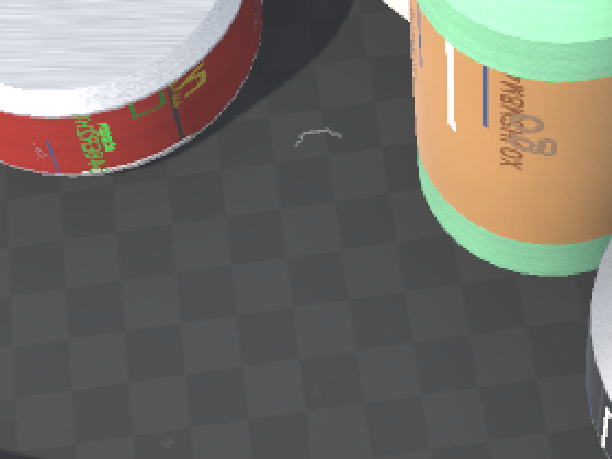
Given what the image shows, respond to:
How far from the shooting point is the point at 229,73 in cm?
47.0

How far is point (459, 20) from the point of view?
15.00 inches

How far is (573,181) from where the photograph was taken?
1.373ft

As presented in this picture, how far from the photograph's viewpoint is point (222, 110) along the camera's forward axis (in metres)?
0.479

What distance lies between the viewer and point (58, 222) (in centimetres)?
47.3

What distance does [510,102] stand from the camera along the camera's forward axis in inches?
15.56
